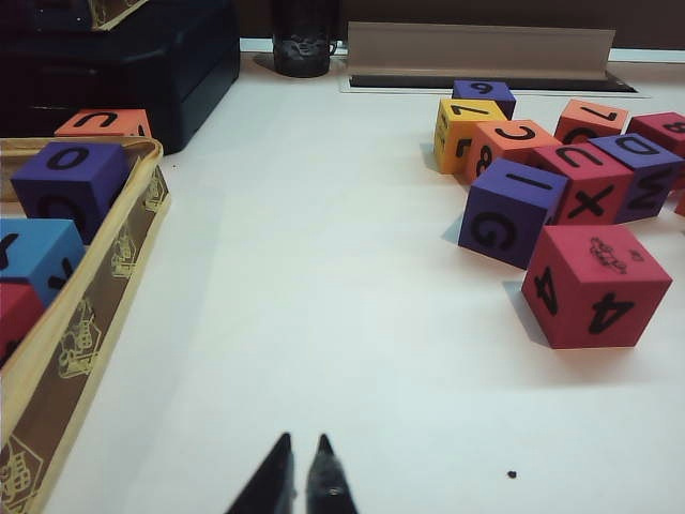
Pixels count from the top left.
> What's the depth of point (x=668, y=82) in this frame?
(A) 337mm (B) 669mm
(B) 669mm
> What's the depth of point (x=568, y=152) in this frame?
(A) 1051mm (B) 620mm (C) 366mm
(C) 366mm
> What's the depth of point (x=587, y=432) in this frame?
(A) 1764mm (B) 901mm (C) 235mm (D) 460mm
(C) 235mm
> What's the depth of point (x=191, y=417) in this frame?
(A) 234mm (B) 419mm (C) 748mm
(A) 234mm
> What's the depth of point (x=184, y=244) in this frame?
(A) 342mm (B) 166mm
(A) 342mm
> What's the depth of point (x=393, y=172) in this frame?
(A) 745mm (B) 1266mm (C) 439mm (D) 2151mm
(C) 439mm
